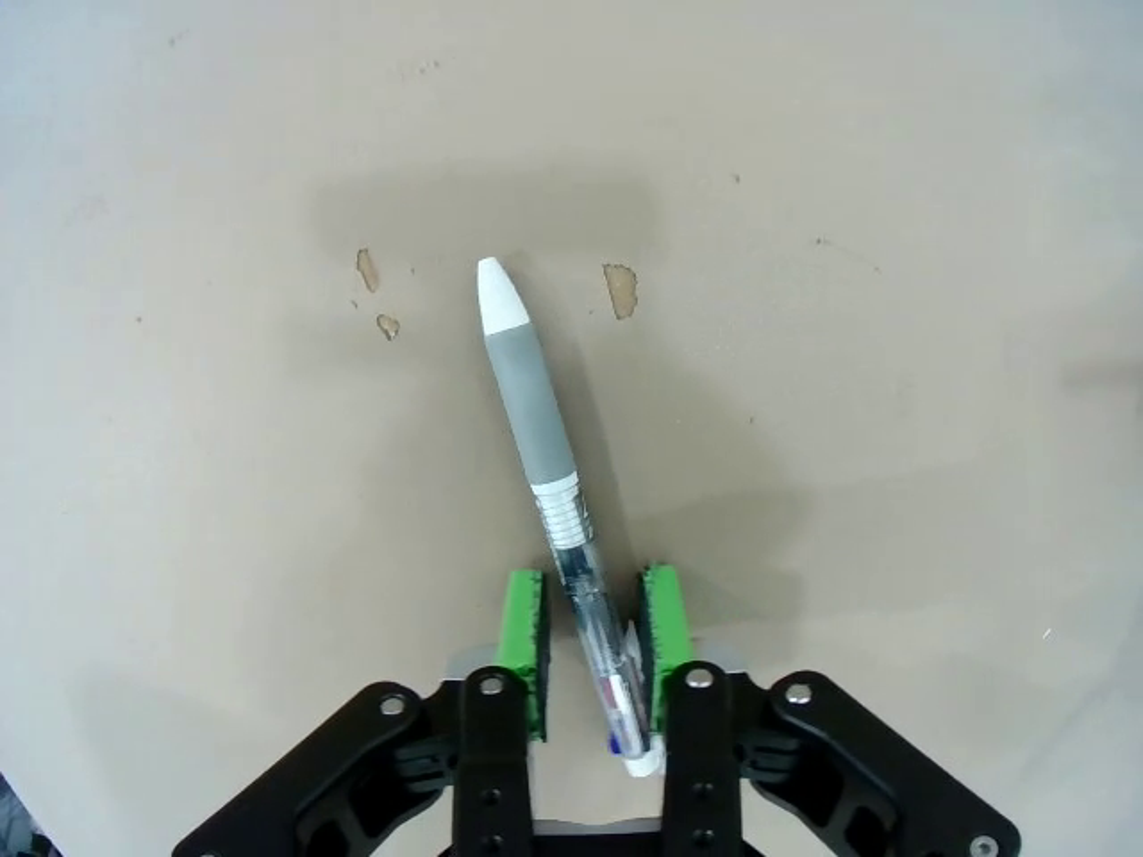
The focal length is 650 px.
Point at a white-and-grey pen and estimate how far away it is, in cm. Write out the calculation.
Position in the image: (509, 334)
Opposite edges: (543, 522), (587, 509)
Apparent size = sqrt((587 - 543)^2 + (522 - 509)^2) = 46 px
Real size ≈ 1.0 cm
Depth = focal length * real size / apparent size = 650 * 1.0 / 46 = 14.1 cm
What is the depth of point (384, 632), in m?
0.163
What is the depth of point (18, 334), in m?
0.147
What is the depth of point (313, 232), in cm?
13.7
